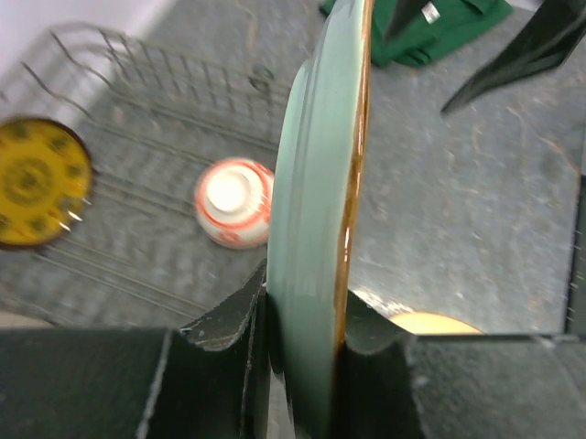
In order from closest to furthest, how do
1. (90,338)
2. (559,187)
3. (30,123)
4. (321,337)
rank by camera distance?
(90,338), (321,337), (30,123), (559,187)

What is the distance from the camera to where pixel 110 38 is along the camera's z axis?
55.6cm

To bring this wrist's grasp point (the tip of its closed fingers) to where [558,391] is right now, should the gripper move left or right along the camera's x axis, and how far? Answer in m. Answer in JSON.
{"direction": "right", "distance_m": 0.024}

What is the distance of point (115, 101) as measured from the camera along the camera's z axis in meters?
0.530

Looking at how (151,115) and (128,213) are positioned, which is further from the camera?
(151,115)

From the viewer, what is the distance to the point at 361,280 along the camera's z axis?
44.0 centimetres

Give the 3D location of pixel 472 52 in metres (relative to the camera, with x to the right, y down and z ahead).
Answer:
(0.292, -0.282, 0.595)

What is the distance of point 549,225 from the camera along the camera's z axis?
1.564 feet

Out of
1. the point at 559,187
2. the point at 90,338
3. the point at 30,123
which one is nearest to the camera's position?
the point at 90,338

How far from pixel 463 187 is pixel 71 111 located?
0.563m

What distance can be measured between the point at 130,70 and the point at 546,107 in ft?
2.138

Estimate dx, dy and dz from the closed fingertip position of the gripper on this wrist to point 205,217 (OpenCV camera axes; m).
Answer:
(-0.106, -0.023, 0.268)

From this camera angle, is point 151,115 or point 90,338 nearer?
point 90,338

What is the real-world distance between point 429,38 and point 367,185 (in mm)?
280

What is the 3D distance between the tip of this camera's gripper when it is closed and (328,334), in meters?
0.074

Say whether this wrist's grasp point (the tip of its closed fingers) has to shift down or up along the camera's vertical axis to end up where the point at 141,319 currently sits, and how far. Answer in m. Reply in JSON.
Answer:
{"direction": "down", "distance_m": 0.096}

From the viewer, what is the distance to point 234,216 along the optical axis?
40.6 cm

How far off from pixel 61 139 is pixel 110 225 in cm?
11.5

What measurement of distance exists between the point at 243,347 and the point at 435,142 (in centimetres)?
52.2

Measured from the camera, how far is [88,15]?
51.0 cm

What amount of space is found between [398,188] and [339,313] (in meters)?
0.442

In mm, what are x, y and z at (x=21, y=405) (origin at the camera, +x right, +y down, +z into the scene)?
(-24, 16, 30)

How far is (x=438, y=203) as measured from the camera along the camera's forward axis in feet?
1.588

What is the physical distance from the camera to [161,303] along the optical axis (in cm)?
42.2

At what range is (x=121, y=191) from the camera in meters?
0.474

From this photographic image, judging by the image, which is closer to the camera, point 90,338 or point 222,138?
point 90,338

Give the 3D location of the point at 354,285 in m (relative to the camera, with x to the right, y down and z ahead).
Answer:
(0.069, 0.079, 0.438)
